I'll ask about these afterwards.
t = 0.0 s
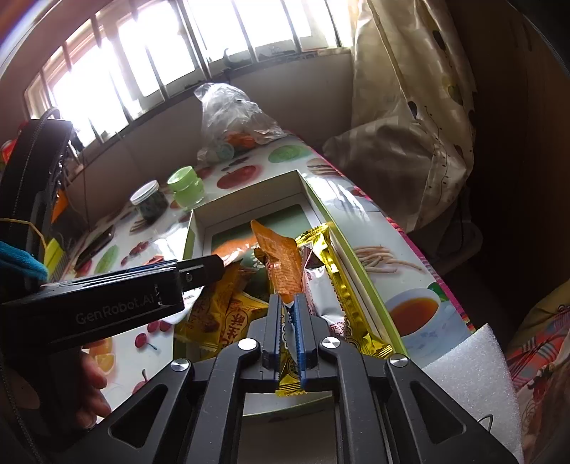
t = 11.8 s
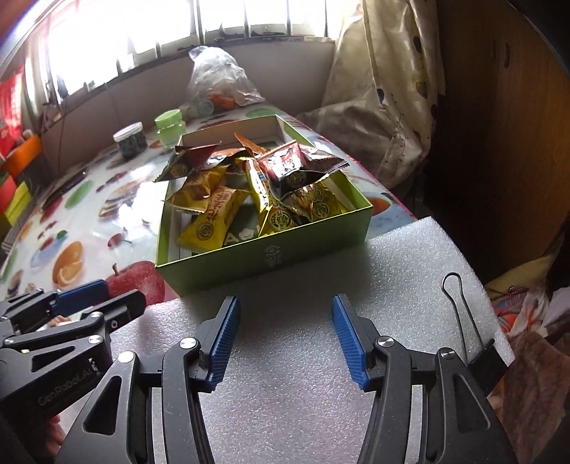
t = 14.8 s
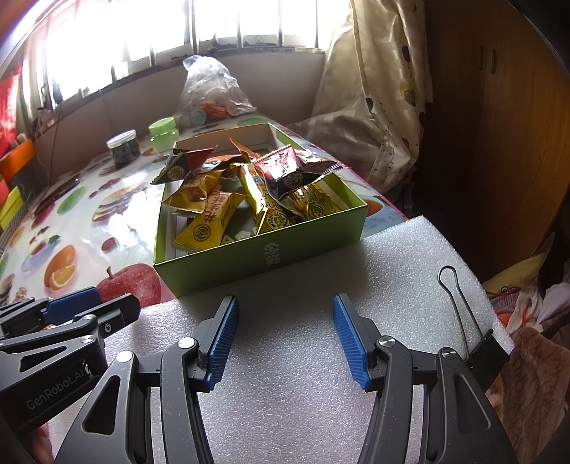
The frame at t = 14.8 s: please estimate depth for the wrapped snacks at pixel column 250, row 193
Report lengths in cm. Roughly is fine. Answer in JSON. {"result_cm": 19}
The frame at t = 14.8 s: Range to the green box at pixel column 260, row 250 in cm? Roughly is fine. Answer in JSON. {"result_cm": 13}
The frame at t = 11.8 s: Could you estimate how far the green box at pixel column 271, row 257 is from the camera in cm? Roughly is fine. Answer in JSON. {"result_cm": 14}
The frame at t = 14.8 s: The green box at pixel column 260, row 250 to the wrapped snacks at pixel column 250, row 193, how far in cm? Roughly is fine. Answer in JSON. {"result_cm": 8}
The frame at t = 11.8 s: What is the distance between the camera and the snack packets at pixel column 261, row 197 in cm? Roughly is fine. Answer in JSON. {"result_cm": 17}
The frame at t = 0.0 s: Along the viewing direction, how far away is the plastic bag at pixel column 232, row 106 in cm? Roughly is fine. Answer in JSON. {"result_cm": 40}
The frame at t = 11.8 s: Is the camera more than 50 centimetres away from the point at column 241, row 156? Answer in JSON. {"result": false}
